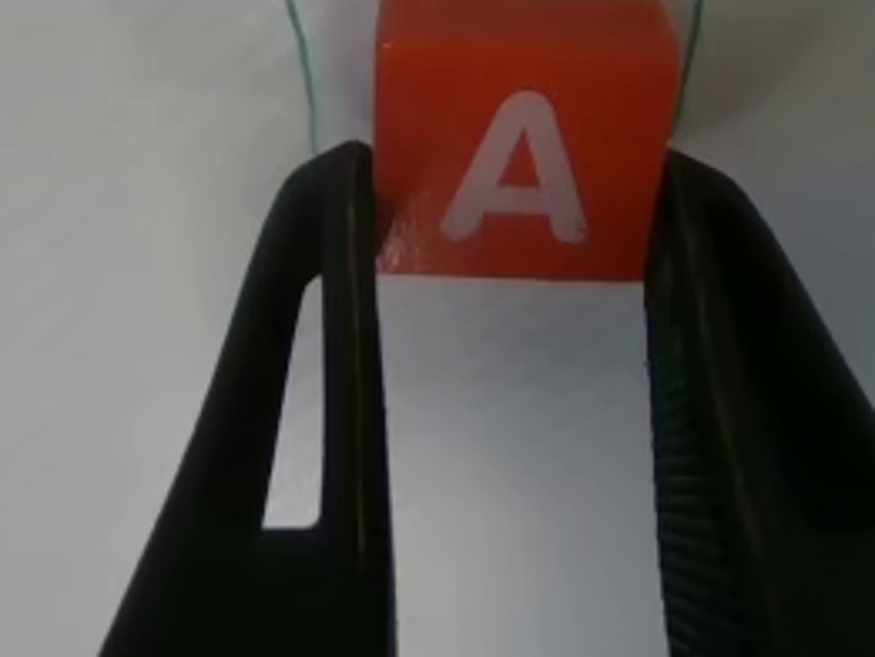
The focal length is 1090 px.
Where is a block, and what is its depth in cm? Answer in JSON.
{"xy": [531, 65], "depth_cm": 10.7}
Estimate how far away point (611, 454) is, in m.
0.159
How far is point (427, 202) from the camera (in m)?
0.115
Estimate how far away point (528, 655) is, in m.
0.187
